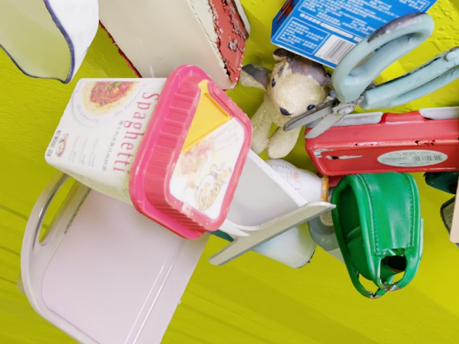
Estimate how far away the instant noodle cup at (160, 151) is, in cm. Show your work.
Edge pixels: (72, 92), (239, 181)
Physical span ≈ 14.9 cm
Span in pixels = √((239 - 72)² + (181 - 92)²) = 189 px
Focal length ≈ 670 px
Depth = focal length × physical span / span in pixels = 670 × 14.9 / 189 = 52.8 cm
